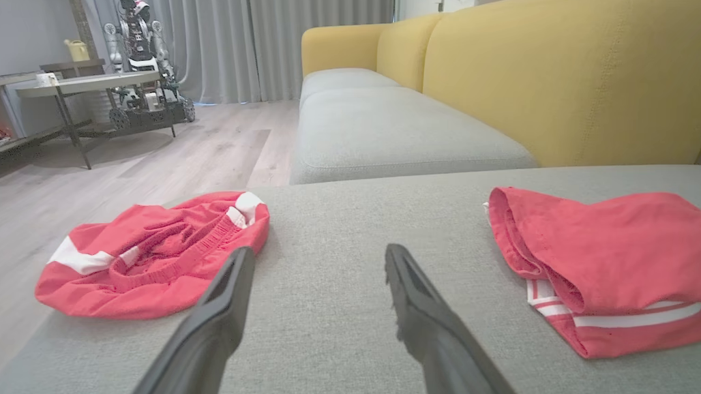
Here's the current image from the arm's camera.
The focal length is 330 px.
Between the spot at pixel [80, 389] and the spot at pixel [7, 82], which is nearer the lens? The spot at pixel [80, 389] is closer.
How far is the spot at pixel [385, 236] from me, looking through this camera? Its depth is about 0.38 metres.
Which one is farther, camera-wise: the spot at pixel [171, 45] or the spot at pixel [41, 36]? The spot at pixel [171, 45] is deeper.
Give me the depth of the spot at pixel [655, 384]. About 0.23 metres from the camera.
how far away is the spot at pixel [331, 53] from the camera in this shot Close to 2.92 metres.
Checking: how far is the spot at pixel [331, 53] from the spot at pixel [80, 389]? Approximately 3.02 metres.
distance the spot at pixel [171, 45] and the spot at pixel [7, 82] ~2.04 metres
